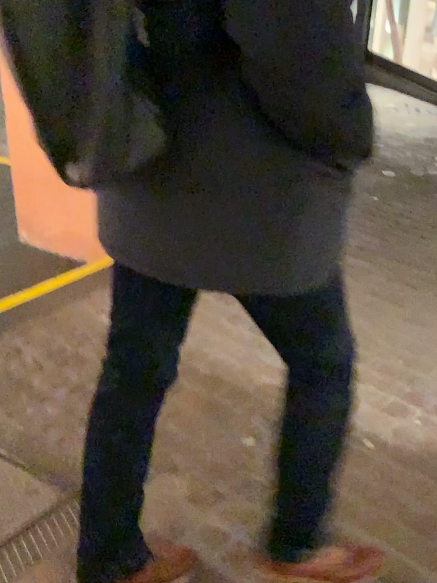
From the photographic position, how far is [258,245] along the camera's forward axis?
1183 millimetres

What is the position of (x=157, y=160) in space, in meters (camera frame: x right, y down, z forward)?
(-0.09, -0.18, 1.13)

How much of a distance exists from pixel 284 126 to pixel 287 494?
2.85 ft

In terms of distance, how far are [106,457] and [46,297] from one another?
4.99 feet

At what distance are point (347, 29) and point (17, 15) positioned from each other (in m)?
0.41

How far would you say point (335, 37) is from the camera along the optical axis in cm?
94

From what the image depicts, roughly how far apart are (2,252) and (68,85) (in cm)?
274

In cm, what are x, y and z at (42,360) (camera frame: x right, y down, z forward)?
(-57, 22, 255)

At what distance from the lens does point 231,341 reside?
8.33ft

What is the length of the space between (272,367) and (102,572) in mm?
894

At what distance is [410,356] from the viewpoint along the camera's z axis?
277 centimetres

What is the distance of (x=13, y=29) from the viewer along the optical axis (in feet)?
3.35

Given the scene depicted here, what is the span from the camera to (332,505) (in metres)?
1.98

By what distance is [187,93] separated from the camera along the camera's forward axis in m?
1.08

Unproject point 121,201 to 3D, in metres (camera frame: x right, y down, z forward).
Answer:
(-0.14, -0.13, 1.15)

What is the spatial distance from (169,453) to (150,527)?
325mm

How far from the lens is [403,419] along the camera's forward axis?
2374 millimetres

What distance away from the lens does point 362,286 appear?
10.9ft
